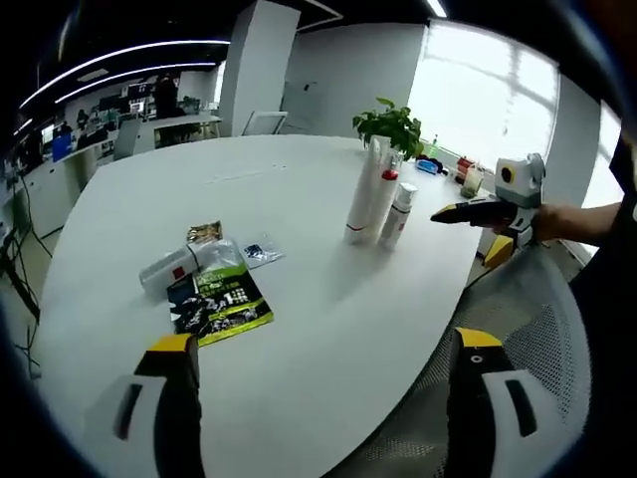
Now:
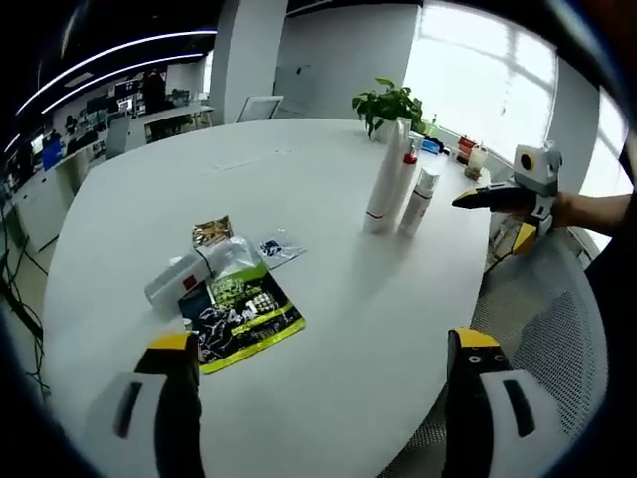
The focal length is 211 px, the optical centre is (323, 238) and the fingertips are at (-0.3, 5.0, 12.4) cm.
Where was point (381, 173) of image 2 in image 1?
[358, 188]
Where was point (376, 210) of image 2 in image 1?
[355, 223]
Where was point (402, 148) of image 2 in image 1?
[379, 165]
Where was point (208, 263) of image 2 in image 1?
[196, 258]
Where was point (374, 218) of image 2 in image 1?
[353, 230]
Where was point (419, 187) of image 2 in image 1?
[397, 202]
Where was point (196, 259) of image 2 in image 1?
[186, 254]
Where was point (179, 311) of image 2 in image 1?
[167, 296]
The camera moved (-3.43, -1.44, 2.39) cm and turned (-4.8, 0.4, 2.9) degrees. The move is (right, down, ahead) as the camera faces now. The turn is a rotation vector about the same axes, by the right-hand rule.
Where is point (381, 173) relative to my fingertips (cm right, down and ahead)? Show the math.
Match in image 1: (358, 188)
Lens distortion: too large to triangulate
Depth by eye ≈ 27.9 cm
Right of the camera ≈ 8.2 cm
Down from the camera ≈ -9.1 cm
Offset = (right, down, depth) - fingertips = (8.2, -9.1, 27.9) - (-0.3, 5.0, 12.4) = (8.5, -14.1, 15.5) cm
Is that point where the fingertips would close? no
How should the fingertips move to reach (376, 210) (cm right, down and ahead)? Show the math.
Match in image 1: (355, 223)
Lens distortion: too large to triangulate
Depth by eye ≈ 31.3 cm
Right of the camera ≈ 8.2 cm
Down from the camera ≈ -4.3 cm
Offset = (right, down, depth) - fingertips = (8.2, -4.3, 31.3) - (-0.3, 5.0, 12.4) = (8.5, -9.3, 18.9) cm
Is that point where the fingertips would close? no
